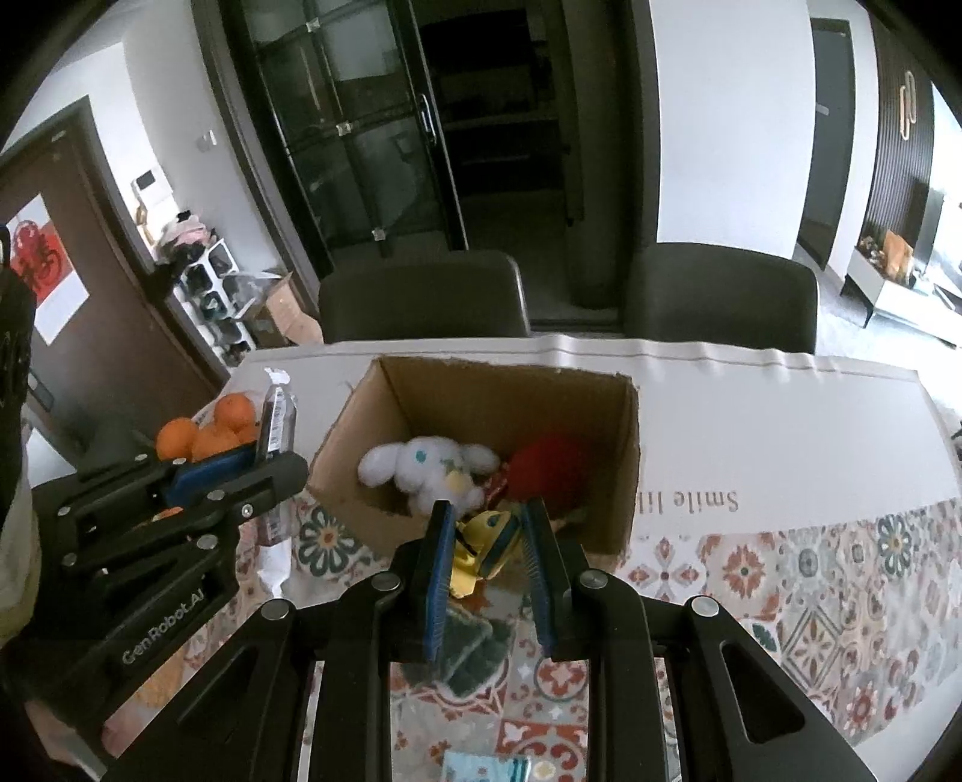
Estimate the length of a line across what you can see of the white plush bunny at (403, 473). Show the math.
Actual span ≈ 11.2 cm
Opposite edges: (357, 470), (472, 479)
Span in pixels = √((472 − 357)² + (479 − 470)²) = 115 px
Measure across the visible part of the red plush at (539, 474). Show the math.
Actual span ≈ 7.3 cm
Opposite edges: (507, 472), (586, 478)
Span in pixels = √((586 − 507)² + (478 − 472)²) = 79 px
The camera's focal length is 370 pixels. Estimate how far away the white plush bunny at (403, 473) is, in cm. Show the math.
Depth = focal length × actual span / span in pixels = 370 × 11.2 / 115 = 36.0 cm
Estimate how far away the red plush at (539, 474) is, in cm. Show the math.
Depth = focal length × actual span / span in pixels = 370 × 7.3 / 79 = 34.2 cm
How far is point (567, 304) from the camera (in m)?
1.75
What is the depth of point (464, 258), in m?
0.53
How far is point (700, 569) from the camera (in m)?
0.30
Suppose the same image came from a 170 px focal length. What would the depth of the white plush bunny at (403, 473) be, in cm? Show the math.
Depth = focal length × actual span / span in pixels = 170 × 11.2 / 115 = 16.6 cm
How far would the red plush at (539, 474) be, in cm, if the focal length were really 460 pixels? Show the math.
Depth = focal length × actual span / span in pixels = 460 × 7.3 / 79 = 42.5 cm
